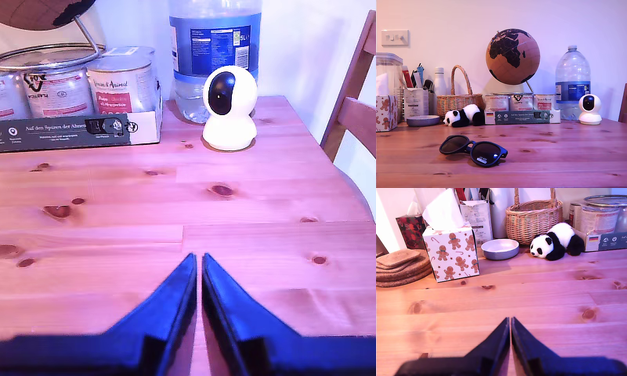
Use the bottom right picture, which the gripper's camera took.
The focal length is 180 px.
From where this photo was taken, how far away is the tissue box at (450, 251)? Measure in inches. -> Maybe 16.9 inches.
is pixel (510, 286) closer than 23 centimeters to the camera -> no
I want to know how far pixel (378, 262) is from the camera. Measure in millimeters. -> About 471 millimeters.
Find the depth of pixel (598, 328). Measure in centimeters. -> I'd estimate 29.2 centimeters.
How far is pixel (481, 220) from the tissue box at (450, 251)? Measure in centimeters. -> They're about 24.5 centimeters apart.
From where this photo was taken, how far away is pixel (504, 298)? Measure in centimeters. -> That's 38.5 centimeters.
